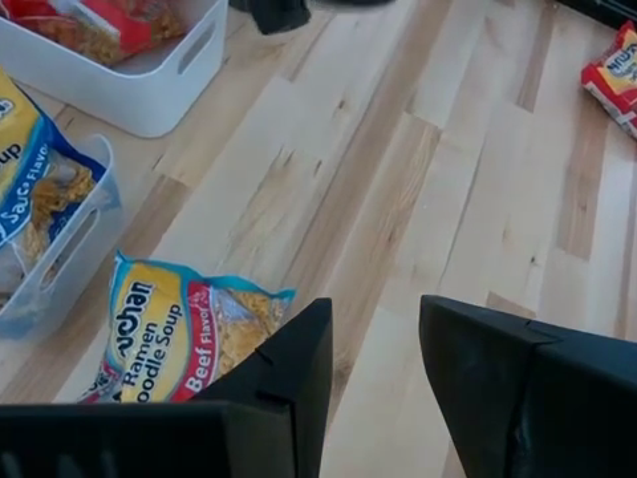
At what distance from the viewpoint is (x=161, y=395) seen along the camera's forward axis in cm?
24.7

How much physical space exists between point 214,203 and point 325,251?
3.94 inches

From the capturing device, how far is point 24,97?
0.264 metres

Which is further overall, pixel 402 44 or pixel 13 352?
pixel 402 44

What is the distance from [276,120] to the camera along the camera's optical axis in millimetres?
406

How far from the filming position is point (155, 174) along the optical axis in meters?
0.361

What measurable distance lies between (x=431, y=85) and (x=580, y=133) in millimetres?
181

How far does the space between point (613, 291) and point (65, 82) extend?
50.8 centimetres

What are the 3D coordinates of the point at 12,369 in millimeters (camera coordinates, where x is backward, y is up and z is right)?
(-280, -84, -195)

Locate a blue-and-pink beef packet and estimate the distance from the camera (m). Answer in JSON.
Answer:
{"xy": [166, 331], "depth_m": 0.263}

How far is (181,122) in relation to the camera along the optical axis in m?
0.387

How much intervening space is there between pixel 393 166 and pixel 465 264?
113 mm

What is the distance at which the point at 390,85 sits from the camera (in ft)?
1.477

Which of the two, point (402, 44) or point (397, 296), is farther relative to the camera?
point (402, 44)

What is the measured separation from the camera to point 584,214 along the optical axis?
1.391 feet

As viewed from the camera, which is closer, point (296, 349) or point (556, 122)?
point (296, 349)

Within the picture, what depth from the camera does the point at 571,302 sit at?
0.376 m

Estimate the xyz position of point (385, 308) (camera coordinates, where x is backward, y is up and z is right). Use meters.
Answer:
(-0.344, -0.056, 0.054)
